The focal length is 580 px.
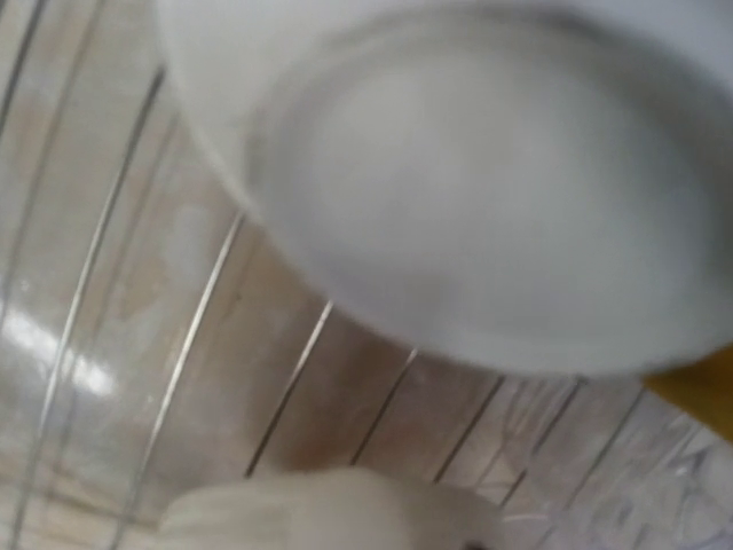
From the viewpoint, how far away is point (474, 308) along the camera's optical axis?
0.221 ft

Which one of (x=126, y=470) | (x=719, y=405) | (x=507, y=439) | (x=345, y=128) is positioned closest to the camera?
(x=345, y=128)

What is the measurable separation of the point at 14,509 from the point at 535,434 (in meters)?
0.19

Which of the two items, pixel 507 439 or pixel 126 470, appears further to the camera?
pixel 507 439

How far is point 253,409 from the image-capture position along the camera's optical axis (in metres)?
0.19

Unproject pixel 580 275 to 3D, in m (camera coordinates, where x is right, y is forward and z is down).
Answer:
(0.022, 0.058, 0.000)

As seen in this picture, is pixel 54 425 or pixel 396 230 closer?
pixel 396 230

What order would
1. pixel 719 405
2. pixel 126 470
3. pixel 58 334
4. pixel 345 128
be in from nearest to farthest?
1. pixel 345 128
2. pixel 719 405
3. pixel 58 334
4. pixel 126 470

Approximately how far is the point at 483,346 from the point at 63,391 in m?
0.15

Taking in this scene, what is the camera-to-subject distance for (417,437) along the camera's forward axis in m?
0.20

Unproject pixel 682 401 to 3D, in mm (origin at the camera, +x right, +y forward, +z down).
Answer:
(61, 101, 24)

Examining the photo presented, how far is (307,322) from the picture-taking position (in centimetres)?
17.9

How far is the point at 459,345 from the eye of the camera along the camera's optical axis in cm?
7.4

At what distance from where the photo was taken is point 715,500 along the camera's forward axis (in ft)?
0.87

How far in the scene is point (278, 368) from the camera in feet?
0.60

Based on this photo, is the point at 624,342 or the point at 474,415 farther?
the point at 474,415

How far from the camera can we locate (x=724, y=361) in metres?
0.10

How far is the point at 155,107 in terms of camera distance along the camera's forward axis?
14.7cm

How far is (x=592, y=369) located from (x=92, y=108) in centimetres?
13.7

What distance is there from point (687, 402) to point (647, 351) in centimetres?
5.0

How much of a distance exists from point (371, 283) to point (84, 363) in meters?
0.13

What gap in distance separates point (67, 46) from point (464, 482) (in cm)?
19.9

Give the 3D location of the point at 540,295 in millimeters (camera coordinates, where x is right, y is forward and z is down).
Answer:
(19, 62, 2)
